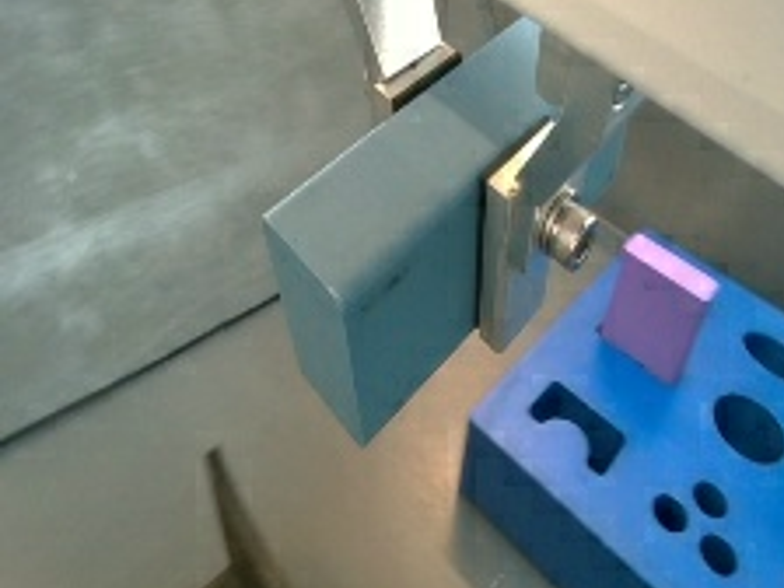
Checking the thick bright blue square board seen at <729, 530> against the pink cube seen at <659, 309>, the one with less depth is the thick bright blue square board.
